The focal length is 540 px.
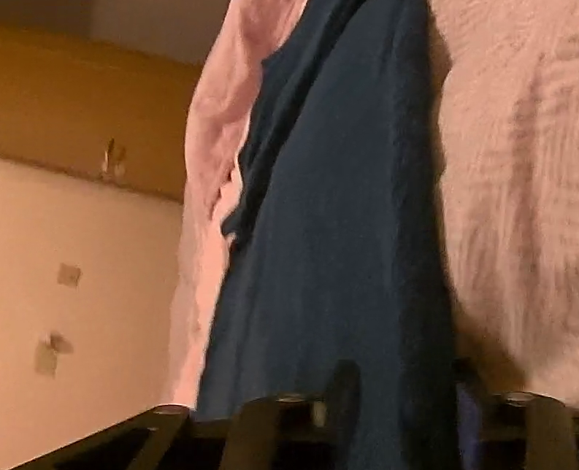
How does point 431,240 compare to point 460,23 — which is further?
point 460,23

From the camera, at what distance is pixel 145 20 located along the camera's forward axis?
3.577 meters

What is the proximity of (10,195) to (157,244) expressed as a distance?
744 millimetres

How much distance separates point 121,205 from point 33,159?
0.482m

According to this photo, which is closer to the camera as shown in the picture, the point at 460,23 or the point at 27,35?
the point at 460,23

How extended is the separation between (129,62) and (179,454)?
285.1 centimetres

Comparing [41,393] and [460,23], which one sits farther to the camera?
[41,393]

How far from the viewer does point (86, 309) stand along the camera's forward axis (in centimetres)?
212.0

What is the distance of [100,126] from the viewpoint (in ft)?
7.958

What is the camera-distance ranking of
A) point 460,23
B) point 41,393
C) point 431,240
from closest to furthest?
point 431,240 < point 460,23 < point 41,393

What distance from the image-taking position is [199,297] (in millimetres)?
1049

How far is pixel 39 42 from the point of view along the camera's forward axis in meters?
2.609

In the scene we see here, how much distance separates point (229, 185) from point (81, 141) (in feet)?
5.421

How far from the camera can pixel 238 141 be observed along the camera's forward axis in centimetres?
97.9

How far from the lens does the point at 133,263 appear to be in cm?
226.8

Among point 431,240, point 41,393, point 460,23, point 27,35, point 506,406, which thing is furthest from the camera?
point 27,35

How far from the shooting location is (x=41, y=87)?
8.082 ft

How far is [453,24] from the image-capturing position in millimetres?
240

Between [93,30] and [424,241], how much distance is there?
4056mm

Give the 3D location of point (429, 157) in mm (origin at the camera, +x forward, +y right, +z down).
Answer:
(215, 57, -32)

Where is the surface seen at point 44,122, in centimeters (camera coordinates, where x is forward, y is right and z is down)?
(237.7, -118.7, -52.4)

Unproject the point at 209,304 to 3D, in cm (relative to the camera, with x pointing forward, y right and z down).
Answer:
(95.9, -14.5, 12.3)

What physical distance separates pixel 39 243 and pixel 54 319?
0.350 metres
